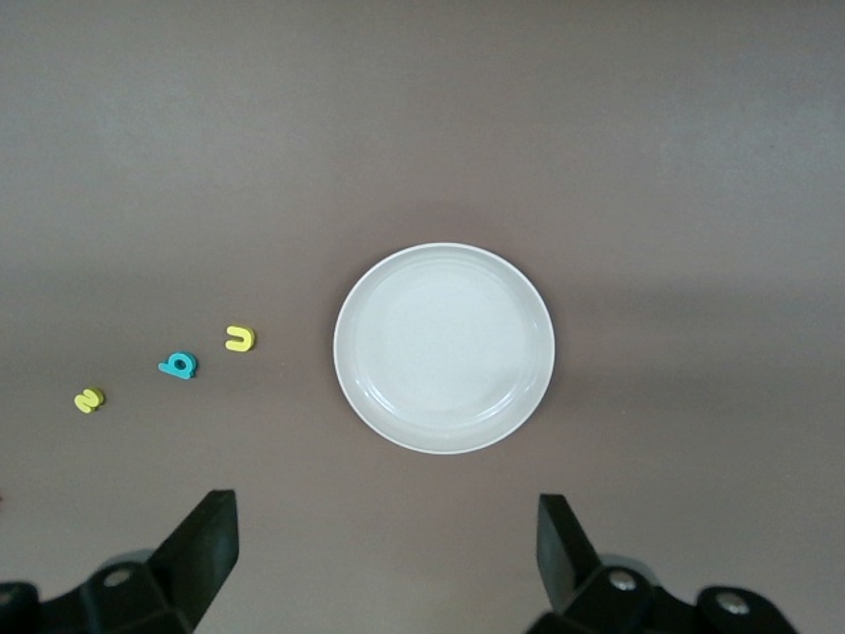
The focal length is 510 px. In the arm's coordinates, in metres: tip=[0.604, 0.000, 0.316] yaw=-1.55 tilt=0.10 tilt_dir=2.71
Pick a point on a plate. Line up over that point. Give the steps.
Plate: pixel (444, 333)
Spot straight below the gripper: (426, 312)
Error right in the picture ≈ 0.017 m
Error up in the picture ≈ -0.020 m
Picture right, in the arm's axes = (cos(yaw), sin(yaw)) = (cos(-1.55), sin(-1.55)) = (0.021, -1.000)
Picture up, in the arm's axes = (-sin(yaw), cos(yaw)) = (1.000, 0.021)
Move = error right × picture right + error up × picture up = 0.017 × (0.021, -1.000) + (-0.020) × (1.000, 0.021) = (-0.020, -0.017) m
New position = tip + move = (0.604, 0.000) + (-0.020, -0.017) = (0.584, -0.017) m
Length of the move = √((-0.020)² + (-0.017)²) = 0.026 m
Lined up already (within 0.02 m)? 0.026 ≥ 0.02, so no
